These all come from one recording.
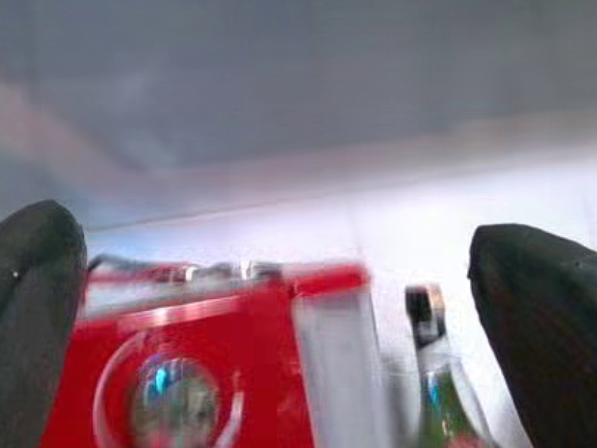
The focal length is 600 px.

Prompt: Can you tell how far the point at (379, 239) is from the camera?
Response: ~0.626m

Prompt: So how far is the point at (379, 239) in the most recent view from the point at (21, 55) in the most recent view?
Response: ~0.390m

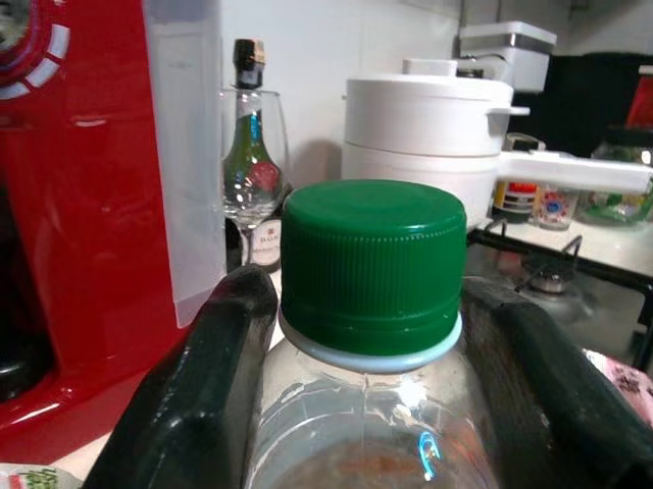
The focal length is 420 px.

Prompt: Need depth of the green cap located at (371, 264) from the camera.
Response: ~0.060m

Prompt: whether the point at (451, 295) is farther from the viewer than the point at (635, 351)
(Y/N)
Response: N

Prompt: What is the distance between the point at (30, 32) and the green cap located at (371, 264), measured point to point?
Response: ~0.174m

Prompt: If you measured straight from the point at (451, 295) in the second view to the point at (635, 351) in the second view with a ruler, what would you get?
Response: ~0.381m

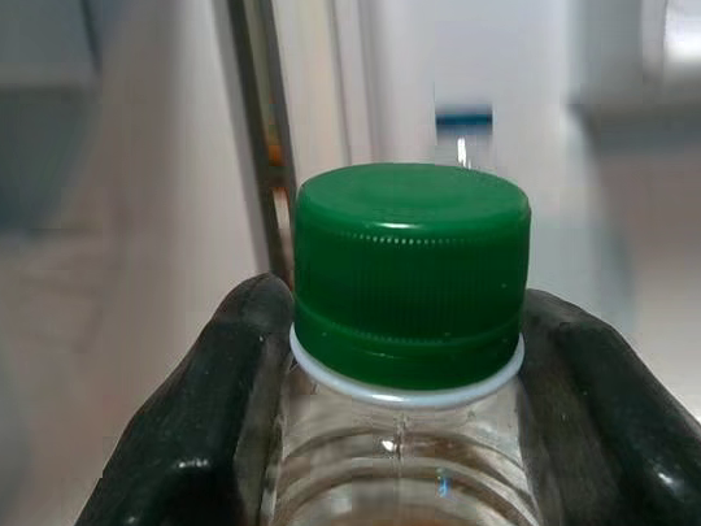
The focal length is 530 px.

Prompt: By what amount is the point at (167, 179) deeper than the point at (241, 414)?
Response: ~0.300m

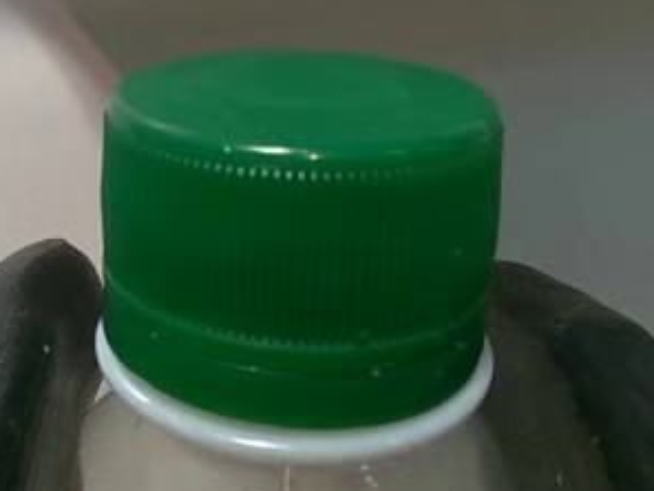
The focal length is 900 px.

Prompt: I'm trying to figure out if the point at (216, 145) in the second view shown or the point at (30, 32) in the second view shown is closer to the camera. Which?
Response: the point at (30, 32) in the second view shown

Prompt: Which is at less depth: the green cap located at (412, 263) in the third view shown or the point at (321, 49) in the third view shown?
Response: the green cap located at (412, 263) in the third view shown

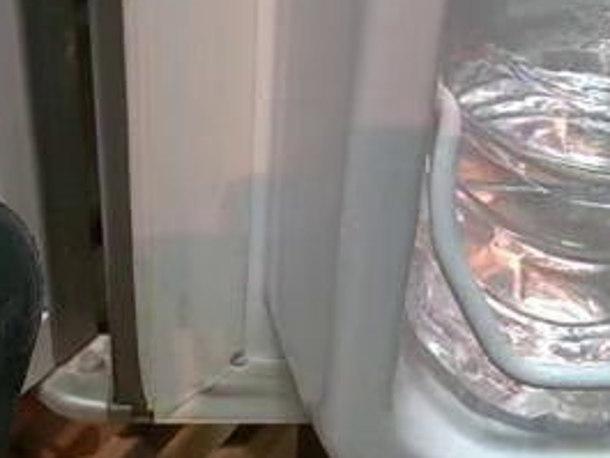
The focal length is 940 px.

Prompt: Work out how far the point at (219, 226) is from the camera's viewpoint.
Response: ~0.212m

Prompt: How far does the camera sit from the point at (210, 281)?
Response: ~0.218m

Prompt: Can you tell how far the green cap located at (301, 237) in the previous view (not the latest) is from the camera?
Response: ~0.061m

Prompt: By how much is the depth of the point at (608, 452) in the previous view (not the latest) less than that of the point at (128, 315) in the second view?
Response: 0.156m

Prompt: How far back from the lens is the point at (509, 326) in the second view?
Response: ~0.069m

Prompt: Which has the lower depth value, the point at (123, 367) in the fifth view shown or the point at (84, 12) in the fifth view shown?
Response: the point at (84, 12) in the fifth view shown

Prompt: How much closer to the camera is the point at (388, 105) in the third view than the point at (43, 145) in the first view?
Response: 0.205m

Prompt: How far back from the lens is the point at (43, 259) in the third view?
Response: ~0.403m

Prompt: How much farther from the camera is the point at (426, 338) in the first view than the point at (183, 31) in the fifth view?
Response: 0.334m

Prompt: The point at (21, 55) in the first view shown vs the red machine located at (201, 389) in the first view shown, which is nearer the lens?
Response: the red machine located at (201, 389) in the first view shown

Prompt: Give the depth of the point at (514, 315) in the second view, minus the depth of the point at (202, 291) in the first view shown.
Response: -0.276m

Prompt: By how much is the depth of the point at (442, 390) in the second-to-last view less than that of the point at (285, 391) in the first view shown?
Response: 0.263m

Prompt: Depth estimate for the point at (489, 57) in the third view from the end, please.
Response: ~0.304m

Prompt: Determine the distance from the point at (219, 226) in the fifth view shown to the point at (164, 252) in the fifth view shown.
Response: ~0.016m

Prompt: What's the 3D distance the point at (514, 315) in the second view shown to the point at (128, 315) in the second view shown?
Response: ~0.210m

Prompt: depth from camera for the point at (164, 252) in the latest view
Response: ~0.218m

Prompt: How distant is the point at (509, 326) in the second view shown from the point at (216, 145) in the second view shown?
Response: ~0.207m

